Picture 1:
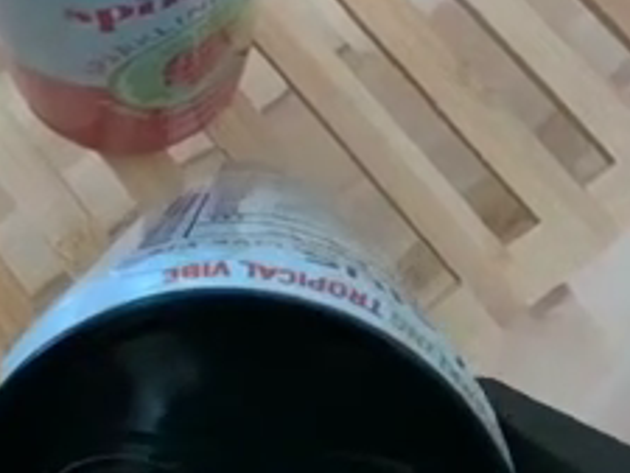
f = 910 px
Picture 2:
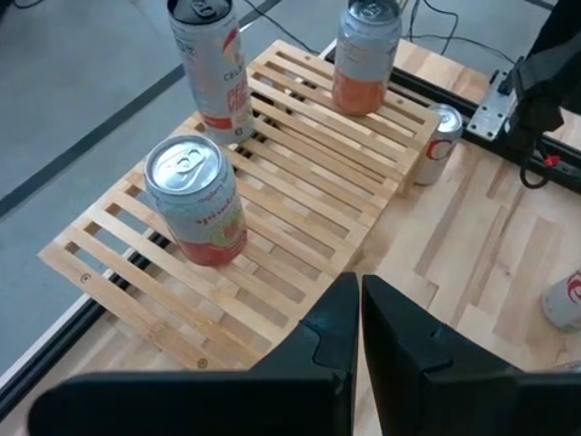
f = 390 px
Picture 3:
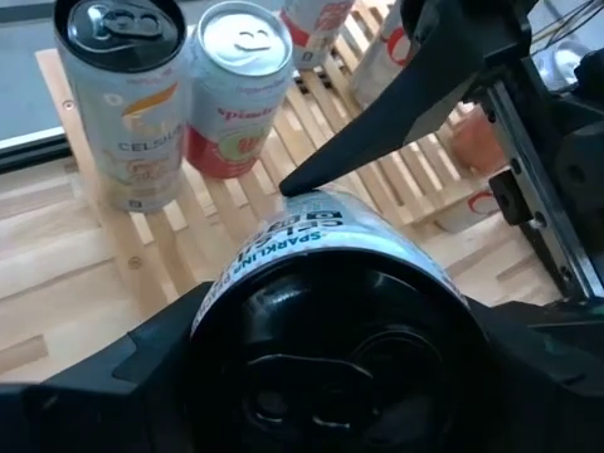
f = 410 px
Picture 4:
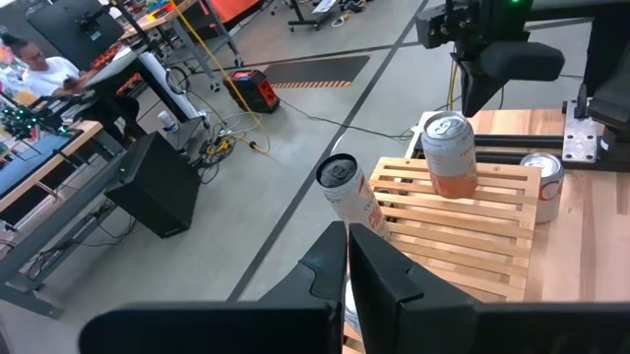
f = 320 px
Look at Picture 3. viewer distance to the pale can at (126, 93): 6.9 inches.
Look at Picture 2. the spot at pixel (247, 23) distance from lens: 86.7 inches.
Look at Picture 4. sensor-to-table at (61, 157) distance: 82.5 inches.
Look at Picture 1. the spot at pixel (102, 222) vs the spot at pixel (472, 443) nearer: The spot at pixel (472, 443).
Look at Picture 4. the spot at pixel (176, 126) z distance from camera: 135.6 inches.
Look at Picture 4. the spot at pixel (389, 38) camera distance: 125.3 inches.
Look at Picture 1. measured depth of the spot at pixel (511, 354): 16.6 inches.
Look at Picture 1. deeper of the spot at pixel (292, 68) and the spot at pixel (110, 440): The spot at pixel (292, 68).
